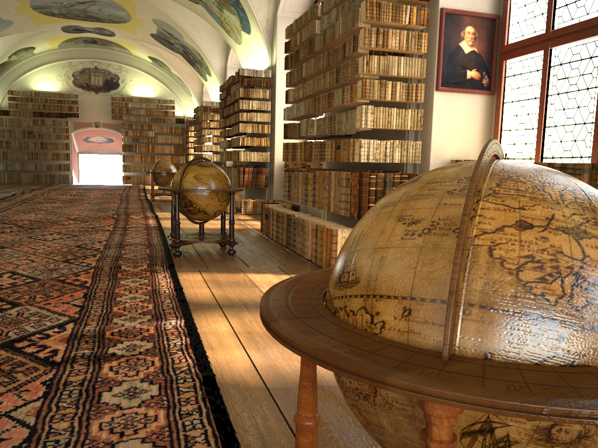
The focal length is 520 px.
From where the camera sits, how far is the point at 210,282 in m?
5.94

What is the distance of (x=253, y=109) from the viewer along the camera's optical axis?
13.9 metres

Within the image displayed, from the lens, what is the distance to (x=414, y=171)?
7032mm

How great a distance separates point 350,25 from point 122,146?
24.6 metres

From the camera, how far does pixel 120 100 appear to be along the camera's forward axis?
28418mm

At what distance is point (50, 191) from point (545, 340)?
76.3 feet

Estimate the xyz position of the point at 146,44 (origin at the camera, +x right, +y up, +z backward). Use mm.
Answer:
(-7553, 9430, -25708)

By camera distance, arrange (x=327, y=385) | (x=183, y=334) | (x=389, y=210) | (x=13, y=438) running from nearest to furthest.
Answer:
(x=389, y=210)
(x=13, y=438)
(x=327, y=385)
(x=183, y=334)

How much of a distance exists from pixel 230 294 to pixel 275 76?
9749 mm

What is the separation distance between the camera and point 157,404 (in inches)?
113

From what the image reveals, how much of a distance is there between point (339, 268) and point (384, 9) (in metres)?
5.62

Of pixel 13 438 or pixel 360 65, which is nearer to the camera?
pixel 13 438

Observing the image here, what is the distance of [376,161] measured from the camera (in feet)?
21.1

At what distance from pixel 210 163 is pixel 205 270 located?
6.21 feet

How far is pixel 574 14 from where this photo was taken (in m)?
5.53

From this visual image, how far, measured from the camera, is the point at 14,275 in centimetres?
595

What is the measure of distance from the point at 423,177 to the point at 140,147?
29.6 m

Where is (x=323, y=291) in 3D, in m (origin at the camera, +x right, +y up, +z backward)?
(0.07, -0.17, -1.56)

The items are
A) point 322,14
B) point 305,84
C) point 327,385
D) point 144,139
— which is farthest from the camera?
point 144,139

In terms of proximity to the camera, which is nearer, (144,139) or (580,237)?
(580,237)

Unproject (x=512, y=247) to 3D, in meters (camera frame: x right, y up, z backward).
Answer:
(0.45, -0.03, -1.09)

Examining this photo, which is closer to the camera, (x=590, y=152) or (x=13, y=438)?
(x=13, y=438)

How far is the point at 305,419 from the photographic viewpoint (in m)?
1.75
